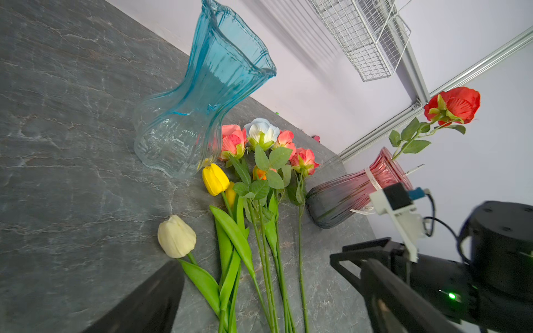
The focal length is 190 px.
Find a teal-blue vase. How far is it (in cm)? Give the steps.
Pixel: (178, 118)
Opposite edges: (157, 168), (246, 25)
Apparent size = sqrt((246 - 157)^2 + (168 - 25)^2) = 168 px
True size ≈ 19.9 cm
Distance = focal length * true size / apparent size = 190 * 19.9 / 168 = 22.5 cm
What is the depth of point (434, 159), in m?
0.680
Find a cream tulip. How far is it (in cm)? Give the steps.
Pixel: (176, 236)
Opposite edges: (164, 221), (188, 253)
Apparent size = sqrt((188 - 164)^2 + (253 - 221)^2) = 40 px
True size ≈ 4.3 cm
Distance = focal length * true size / apparent size = 190 * 4.3 / 40 = 20.4 cm
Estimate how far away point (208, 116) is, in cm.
21.5
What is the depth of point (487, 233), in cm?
15.7
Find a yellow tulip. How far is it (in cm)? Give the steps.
Pixel: (213, 176)
Opposite edges: (205, 185), (224, 173)
Apparent size = sqrt((224 - 205)^2 + (185 - 173)^2) = 22 px
True size ≈ 3.2 cm
Distance = focal length * true size / apparent size = 190 * 3.2 / 22 = 27.6 cm
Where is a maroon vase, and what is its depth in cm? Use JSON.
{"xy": [339, 196], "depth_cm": 43.7}
